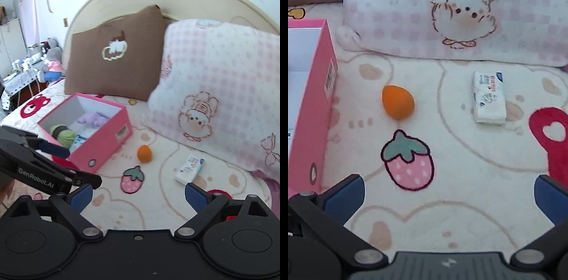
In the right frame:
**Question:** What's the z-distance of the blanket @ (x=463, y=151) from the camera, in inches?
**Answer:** 14.1 inches

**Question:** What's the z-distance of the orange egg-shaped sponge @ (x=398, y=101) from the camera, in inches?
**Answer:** 13.8 inches

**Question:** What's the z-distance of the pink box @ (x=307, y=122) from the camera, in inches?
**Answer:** 10.2 inches

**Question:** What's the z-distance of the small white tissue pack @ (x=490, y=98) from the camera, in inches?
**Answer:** 15.3 inches

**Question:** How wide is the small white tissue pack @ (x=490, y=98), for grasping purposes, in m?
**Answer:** 0.045 meters

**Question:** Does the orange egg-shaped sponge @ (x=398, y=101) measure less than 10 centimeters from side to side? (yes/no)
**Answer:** Yes

